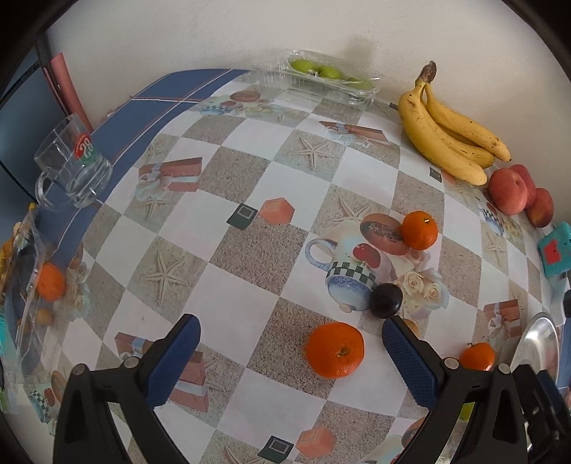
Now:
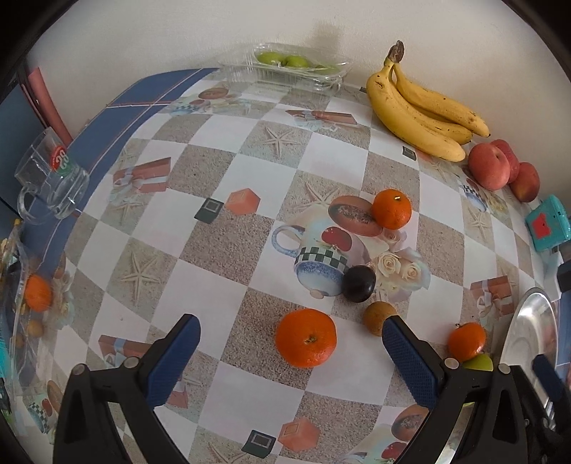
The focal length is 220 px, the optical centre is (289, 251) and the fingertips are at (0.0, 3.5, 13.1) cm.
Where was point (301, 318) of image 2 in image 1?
[332, 331]
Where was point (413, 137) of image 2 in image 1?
[440, 159]
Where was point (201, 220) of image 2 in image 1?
[233, 225]
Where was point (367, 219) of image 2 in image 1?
[395, 238]
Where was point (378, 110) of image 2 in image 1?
[409, 129]
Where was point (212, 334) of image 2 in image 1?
[239, 341]
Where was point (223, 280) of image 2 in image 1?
[254, 288]
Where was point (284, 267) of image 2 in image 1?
[316, 279]
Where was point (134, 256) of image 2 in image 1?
[159, 255]
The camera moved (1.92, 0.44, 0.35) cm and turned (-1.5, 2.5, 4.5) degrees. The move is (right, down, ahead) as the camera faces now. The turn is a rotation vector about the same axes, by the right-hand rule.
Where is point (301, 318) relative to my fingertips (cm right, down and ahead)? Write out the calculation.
Same point in image 1: (332, 331)
Lens distortion: too large to triangulate
Depth by eye ≈ 12.8 cm
Right of the camera ≈ 0.8 cm
Down from the camera ≈ 4.1 cm
Offset = (right, down, depth) − fingertips = (0.8, 4.1, 12.8) − (0.0, 3.5, 13.1) = (0.8, 0.6, -0.3) cm
Would closing now pinch that exact spot? yes
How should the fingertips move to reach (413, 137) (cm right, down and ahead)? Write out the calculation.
Same point in image 1: (440, 159)
Lens distortion: too large to triangulate
Depth by eye ≈ 21.8 cm
Right of the camera ≈ 15.7 cm
Down from the camera ≈ -14.4 cm
Offset = (right, down, depth) − fingertips = (15.7, -14.4, 21.8) − (0.0, 3.5, 13.1) = (15.7, -17.9, 8.7) cm
Would closing now pinch that exact spot? no
